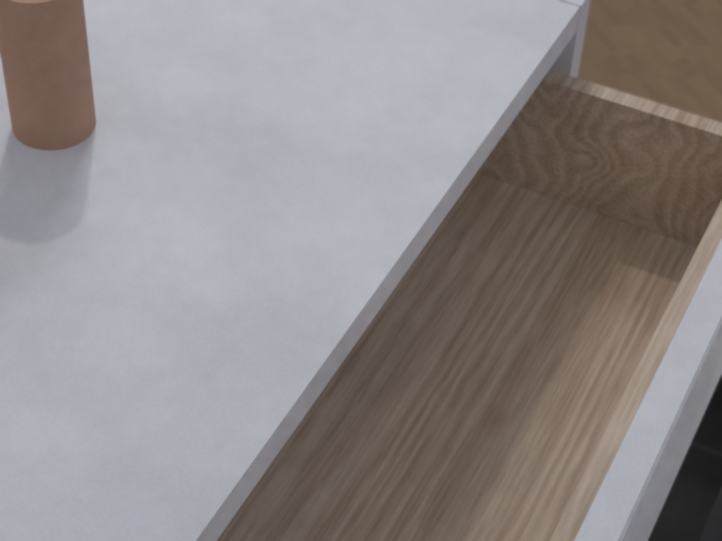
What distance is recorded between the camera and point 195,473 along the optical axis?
1.371ft

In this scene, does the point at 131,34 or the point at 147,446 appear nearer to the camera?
the point at 147,446

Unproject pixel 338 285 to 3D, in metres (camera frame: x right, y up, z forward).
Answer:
(-0.007, -0.005, 0.474)

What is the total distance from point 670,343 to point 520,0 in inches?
6.60

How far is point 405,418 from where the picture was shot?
548mm

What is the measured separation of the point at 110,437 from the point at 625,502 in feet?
0.49

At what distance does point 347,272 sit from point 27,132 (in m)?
0.12

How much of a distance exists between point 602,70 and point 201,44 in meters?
2.27

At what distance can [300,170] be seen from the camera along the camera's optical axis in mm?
515

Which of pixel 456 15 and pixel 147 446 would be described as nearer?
pixel 147 446

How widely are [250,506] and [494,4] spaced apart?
8.67 inches

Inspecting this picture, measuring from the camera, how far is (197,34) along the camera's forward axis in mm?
571

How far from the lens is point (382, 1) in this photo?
23.30 inches

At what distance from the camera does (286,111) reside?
538 mm

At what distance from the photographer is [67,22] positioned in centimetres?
48.7

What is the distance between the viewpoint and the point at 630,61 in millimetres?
2789

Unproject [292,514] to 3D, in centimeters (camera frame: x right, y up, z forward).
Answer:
(-2.3, -8.3, 51.4)

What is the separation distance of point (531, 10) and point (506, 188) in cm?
8.6

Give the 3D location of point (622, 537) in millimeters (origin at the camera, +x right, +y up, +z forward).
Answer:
(74, -75, 426)

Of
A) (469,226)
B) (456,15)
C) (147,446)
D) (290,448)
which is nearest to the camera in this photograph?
(147,446)

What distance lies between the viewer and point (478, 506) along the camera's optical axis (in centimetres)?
52.0

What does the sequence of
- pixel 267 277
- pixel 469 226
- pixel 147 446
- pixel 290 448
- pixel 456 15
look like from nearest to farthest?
pixel 147 446 < pixel 267 277 < pixel 290 448 < pixel 456 15 < pixel 469 226
